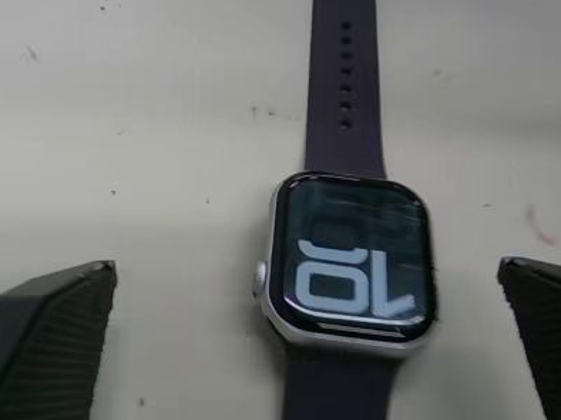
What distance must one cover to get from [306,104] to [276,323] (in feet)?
0.260

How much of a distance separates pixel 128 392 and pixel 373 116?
4.03 inches

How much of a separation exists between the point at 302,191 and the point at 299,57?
7.1cm

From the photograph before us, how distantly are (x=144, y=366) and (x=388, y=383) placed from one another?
0.051m

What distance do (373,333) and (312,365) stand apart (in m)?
0.017

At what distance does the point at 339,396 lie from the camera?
114 millimetres

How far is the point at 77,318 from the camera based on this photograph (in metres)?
0.081

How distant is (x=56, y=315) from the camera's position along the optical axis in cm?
7.3

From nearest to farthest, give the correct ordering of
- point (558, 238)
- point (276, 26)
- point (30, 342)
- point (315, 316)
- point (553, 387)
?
1. point (30, 342)
2. point (553, 387)
3. point (315, 316)
4. point (558, 238)
5. point (276, 26)

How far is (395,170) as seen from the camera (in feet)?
0.515

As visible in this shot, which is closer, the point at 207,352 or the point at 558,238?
the point at 207,352

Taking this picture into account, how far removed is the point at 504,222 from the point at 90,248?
0.345 ft

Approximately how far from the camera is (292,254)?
0.374 feet

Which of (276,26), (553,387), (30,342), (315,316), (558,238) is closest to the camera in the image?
(30,342)

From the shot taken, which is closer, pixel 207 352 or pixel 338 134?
pixel 207 352

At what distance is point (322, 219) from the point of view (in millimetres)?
121

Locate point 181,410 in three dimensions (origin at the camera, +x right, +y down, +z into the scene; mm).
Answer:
(-20, 40, 111)

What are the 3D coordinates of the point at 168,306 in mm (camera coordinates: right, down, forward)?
(-25, 21, 123)

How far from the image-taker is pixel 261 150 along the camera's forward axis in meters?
0.155

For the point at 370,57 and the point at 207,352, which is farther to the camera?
the point at 370,57

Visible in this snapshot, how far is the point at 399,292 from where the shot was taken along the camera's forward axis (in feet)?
0.368

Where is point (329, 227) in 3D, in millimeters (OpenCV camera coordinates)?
(10, 4, 120)

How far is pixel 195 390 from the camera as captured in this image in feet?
0.372
